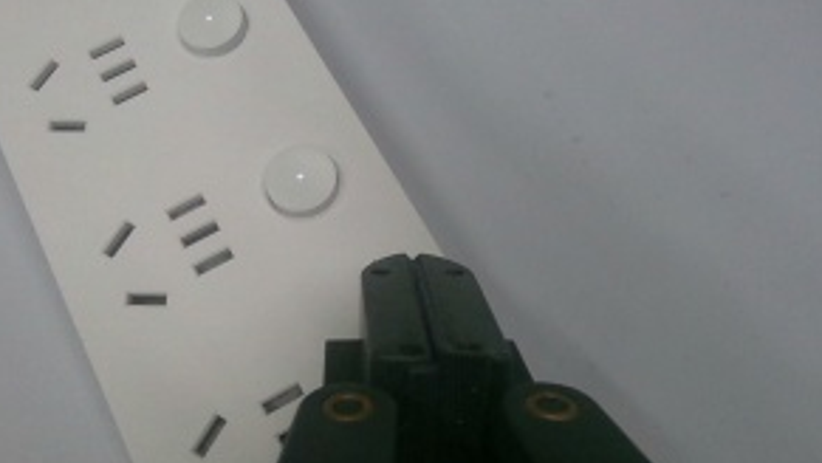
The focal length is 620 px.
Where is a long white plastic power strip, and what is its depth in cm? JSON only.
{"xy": [128, 170], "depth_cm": 12.2}
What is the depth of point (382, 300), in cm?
8.4
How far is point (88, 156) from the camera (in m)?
0.123
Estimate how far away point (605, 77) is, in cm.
16.0
